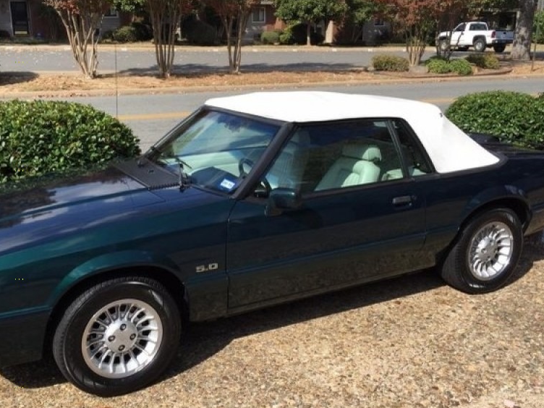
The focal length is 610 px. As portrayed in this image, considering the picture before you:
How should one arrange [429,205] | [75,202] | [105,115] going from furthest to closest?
[105,115], [429,205], [75,202]

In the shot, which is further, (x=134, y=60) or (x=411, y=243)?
(x=134, y=60)

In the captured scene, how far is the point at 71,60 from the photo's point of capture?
86.5 feet

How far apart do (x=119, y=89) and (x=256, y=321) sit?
13868mm

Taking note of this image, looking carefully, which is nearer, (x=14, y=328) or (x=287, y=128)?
(x=14, y=328)

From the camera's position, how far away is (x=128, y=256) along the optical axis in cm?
310

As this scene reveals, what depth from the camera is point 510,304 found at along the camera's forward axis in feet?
14.7

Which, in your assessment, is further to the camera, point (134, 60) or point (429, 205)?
point (134, 60)

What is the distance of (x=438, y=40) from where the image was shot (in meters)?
24.9

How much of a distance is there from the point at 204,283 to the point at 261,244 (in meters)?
0.40

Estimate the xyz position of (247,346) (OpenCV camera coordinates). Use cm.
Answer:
(-15, 88, 381)

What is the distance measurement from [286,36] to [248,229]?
40.4 m

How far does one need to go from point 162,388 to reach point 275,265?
94cm

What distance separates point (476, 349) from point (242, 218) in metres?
1.69

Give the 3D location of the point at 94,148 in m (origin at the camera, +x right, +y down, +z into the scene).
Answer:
(-1.47, -0.46, 5.01)

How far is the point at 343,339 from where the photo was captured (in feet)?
12.8

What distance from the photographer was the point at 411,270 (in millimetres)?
4313

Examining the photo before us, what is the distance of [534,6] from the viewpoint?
29.5 meters

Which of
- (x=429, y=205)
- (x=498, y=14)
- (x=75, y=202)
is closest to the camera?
(x=75, y=202)

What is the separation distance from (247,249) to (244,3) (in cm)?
1688

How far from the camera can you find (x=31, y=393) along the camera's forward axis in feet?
10.6

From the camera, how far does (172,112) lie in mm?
13074

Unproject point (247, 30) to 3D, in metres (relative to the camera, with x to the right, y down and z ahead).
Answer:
(-1.88, -13.06, 45.74)
